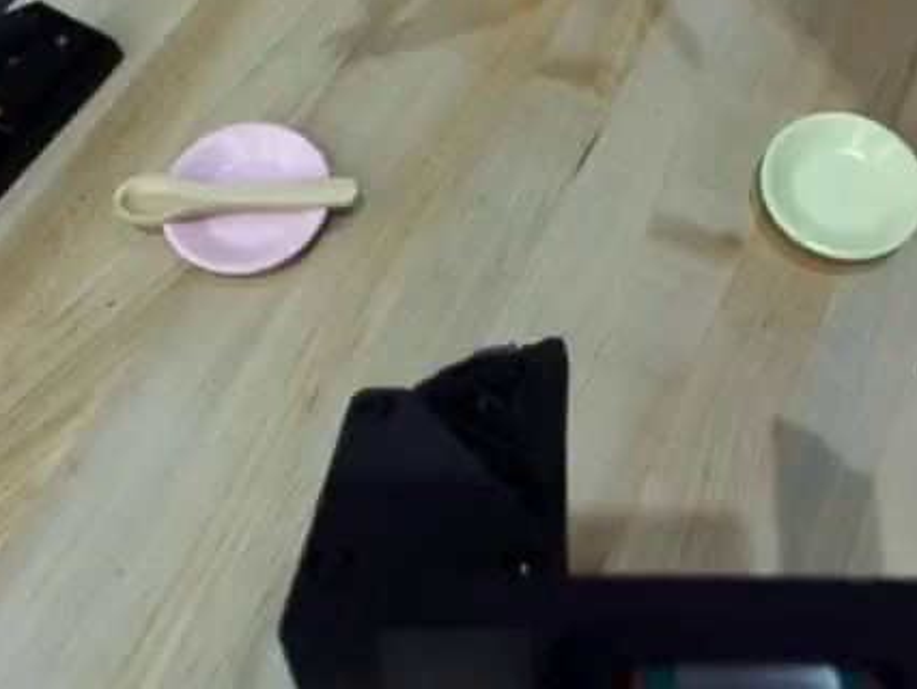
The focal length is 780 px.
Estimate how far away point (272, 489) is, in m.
0.332
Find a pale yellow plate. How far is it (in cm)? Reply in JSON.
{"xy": [842, 179], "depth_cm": 38.5}
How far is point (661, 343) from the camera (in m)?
0.359
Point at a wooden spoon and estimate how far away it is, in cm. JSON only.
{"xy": [158, 201], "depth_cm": 36.3}
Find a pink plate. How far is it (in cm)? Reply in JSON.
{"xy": [244, 244], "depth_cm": 36.7}
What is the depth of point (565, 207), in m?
0.382
